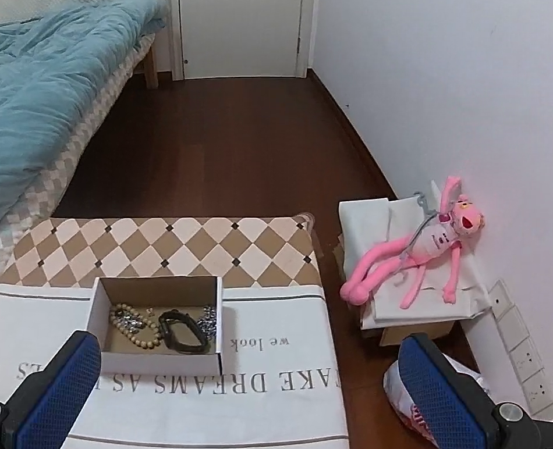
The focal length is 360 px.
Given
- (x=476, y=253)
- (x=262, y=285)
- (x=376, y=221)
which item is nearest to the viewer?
(x=262, y=285)

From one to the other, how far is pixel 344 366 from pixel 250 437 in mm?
604

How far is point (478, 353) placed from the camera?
843 millimetres

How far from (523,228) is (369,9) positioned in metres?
1.155

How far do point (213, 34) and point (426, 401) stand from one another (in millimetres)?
2445

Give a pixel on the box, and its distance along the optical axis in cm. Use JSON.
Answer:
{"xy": [159, 359], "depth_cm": 40.1}

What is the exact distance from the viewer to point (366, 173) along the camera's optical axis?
63.85 inches

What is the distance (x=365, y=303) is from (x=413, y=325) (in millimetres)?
145

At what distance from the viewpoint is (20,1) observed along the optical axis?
4.884ft

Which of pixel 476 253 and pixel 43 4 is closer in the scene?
pixel 476 253

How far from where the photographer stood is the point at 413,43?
106.5 centimetres

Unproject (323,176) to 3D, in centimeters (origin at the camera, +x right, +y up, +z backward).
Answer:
(20.9, 21.3, -158.0)

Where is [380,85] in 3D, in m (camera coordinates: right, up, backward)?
(0.440, 0.577, -1.379)

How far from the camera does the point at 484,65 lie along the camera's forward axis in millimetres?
750

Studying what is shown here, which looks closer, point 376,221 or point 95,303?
point 95,303

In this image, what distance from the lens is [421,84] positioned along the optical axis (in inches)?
41.85

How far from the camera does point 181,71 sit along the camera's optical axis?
2253mm

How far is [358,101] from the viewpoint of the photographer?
65.19 inches
